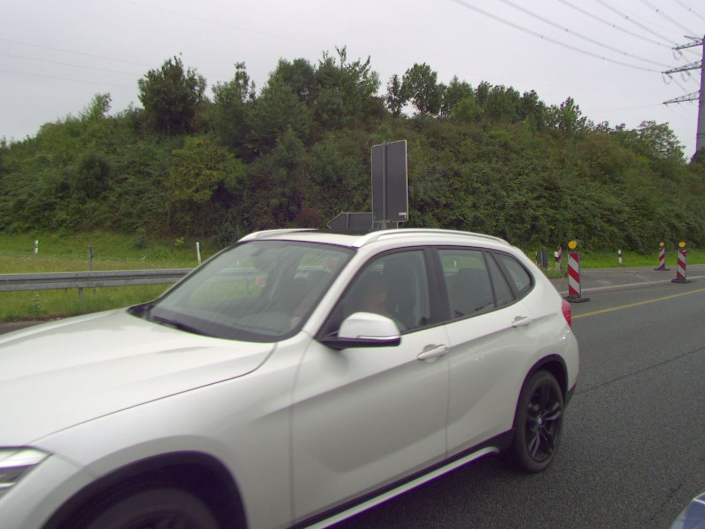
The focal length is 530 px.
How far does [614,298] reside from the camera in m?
14.5

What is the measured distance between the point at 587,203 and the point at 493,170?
27.3ft

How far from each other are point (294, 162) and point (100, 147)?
18.3 metres

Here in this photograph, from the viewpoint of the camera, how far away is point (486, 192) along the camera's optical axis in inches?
1557

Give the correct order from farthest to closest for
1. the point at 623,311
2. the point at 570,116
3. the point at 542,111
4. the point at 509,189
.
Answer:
the point at 570,116 > the point at 542,111 > the point at 509,189 > the point at 623,311

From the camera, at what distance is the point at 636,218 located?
154 ft

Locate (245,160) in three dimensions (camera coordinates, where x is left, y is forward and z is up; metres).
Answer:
(7.64, 36.68, 7.06)

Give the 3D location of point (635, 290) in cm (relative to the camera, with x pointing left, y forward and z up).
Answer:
(-806, 1659, -72)

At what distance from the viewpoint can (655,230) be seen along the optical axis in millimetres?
47159

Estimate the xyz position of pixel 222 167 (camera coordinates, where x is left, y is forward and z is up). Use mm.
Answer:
(8257, 32763, 5899)

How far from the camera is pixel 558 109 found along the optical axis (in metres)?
69.6

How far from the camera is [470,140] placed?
39142 mm

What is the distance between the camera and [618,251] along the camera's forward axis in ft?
141

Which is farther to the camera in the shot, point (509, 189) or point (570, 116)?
point (570, 116)

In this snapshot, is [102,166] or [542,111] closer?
[102,166]

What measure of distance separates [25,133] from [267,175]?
101 feet

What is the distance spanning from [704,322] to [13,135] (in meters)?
55.2

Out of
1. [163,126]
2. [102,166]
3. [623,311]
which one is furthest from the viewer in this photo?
[163,126]

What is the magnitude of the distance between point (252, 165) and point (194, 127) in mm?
11843

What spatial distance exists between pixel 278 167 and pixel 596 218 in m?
24.6

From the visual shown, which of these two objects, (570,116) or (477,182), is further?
(570,116)

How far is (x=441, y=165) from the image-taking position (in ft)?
124

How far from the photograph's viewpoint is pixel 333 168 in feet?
114
